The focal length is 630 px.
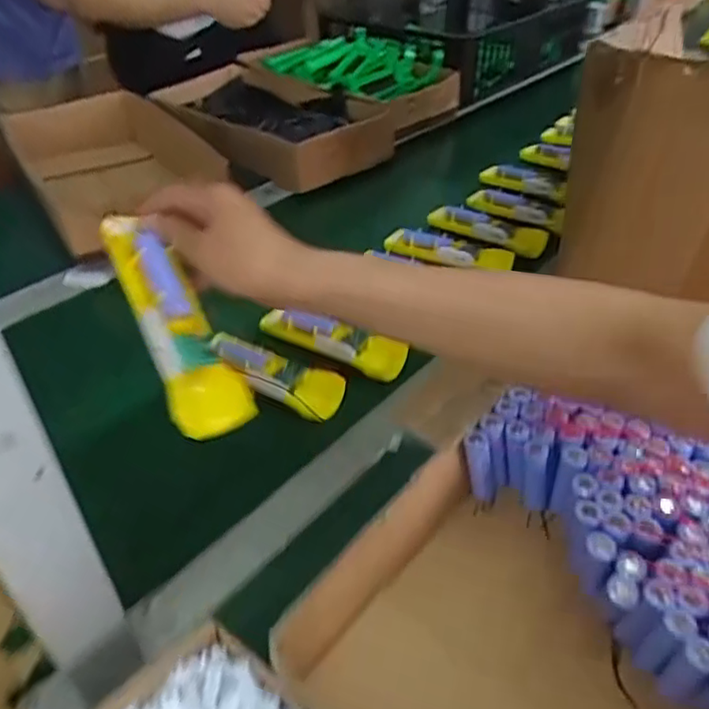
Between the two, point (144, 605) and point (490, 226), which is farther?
point (490, 226)

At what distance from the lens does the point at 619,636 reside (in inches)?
16.41

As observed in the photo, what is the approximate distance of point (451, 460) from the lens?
45.7 cm

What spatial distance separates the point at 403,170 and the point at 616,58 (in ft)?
1.441

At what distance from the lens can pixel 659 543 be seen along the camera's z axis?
39.4 cm

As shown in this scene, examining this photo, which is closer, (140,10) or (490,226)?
(490,226)

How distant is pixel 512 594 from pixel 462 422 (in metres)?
0.185

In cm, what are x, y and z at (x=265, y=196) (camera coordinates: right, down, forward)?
(-12.3, -21.8, 86.9)

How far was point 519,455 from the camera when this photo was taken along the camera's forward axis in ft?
1.543

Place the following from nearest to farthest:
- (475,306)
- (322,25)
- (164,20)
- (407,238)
(475,306) < (407,238) < (164,20) < (322,25)

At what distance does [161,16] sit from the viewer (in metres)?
1.027

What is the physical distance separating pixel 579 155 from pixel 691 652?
538 mm

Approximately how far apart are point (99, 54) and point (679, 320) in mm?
1375

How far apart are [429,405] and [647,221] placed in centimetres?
26.4

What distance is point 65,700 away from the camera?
0.385m

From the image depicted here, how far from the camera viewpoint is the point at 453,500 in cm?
45.9

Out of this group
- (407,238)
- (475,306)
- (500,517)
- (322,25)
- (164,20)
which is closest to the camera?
(475,306)

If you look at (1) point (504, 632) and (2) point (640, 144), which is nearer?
(1) point (504, 632)

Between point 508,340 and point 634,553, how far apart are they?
0.155m

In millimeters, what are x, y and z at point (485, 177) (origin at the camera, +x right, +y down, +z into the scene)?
(189, -255, 902)

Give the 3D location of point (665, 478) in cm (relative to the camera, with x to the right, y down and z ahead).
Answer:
(21.9, 8.7, 44.2)

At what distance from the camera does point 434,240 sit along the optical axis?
0.744 meters

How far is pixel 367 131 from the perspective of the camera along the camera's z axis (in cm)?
82.9
